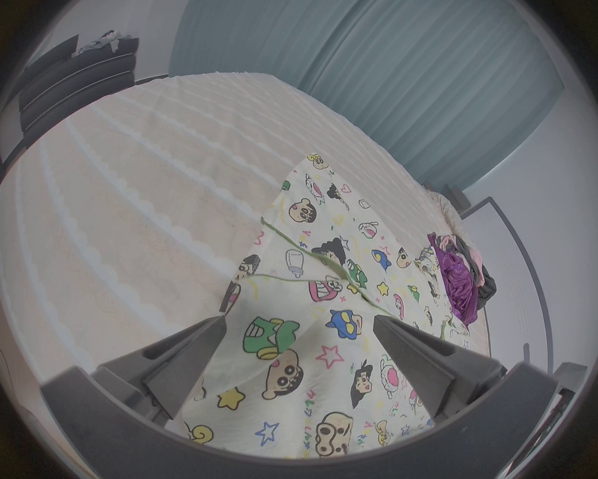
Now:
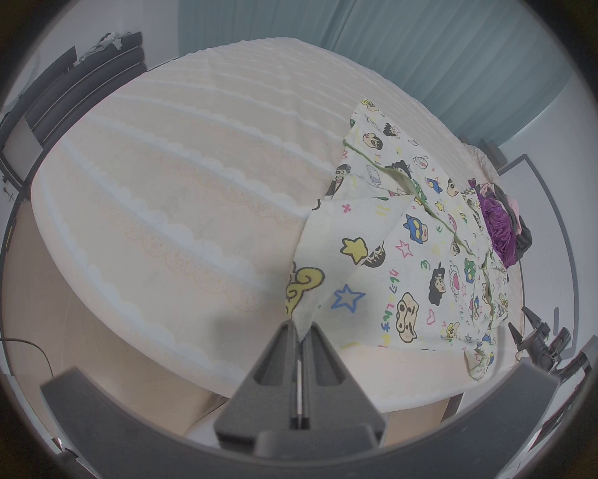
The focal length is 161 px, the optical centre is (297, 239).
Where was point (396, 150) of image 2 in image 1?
[332, 223]
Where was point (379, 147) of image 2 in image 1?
[312, 219]
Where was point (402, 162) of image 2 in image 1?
[336, 240]
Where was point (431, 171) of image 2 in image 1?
[380, 240]
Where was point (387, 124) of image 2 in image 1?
[332, 186]
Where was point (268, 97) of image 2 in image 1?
[188, 153]
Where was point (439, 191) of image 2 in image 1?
[387, 265]
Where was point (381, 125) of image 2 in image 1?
[325, 185]
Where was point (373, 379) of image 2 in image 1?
out of view
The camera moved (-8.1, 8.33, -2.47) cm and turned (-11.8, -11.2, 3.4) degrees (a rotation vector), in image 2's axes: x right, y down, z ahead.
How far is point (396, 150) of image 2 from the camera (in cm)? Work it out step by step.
In image 1: (332, 223)
Lens distortion: too large to triangulate
Depth by eye: about 25.4 cm
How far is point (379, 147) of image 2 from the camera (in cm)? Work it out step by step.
In image 1: (312, 219)
Lens distortion: too large to triangulate
Depth by eye: about 23.4 cm
